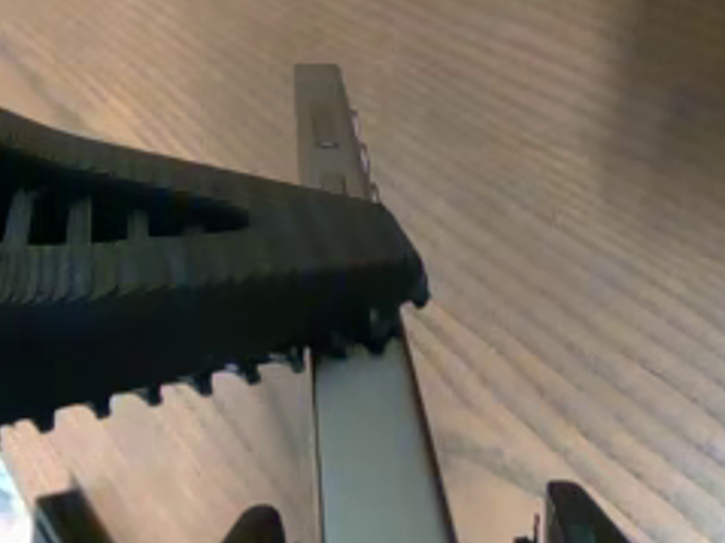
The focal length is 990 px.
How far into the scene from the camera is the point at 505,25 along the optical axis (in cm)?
24.8

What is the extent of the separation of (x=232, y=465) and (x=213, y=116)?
136 millimetres

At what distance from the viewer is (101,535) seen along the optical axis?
20.37 inches

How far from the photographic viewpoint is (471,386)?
0.27 metres

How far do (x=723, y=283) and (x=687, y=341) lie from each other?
0.02 metres

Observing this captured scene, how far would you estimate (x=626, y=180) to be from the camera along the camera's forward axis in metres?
0.22

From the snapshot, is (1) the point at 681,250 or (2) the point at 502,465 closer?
(1) the point at 681,250

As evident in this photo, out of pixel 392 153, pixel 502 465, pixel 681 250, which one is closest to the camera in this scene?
pixel 681 250

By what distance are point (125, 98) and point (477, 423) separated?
255 millimetres

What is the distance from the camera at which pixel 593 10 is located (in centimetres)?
22.5

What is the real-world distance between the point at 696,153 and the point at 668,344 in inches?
1.66

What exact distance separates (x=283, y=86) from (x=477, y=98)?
0.324 feet

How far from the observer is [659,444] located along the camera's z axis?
220mm

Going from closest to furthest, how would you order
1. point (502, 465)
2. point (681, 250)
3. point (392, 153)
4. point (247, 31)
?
1. point (681, 250)
2. point (502, 465)
3. point (392, 153)
4. point (247, 31)

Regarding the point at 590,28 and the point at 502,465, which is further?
the point at 502,465

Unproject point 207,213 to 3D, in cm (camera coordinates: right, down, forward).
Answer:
(-1.5, -0.6, 9.4)

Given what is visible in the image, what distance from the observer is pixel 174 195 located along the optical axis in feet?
0.30

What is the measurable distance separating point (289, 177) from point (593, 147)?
5.38 inches

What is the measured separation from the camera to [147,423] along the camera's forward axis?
1.502 feet

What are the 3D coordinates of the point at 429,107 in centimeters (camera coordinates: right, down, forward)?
(1.9, -4.6, 27.5)

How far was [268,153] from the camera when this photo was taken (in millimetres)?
349

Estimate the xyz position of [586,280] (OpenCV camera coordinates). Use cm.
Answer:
(5.3, 0.2, 23.3)
